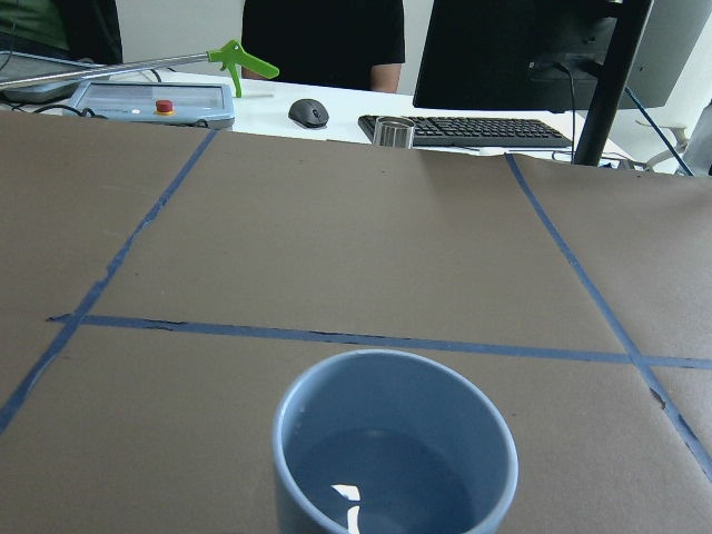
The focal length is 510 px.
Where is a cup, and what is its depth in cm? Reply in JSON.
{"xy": [389, 445], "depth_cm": 22.0}
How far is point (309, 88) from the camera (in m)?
1.30
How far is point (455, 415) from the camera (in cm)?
19.5
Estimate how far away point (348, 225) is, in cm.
50.5
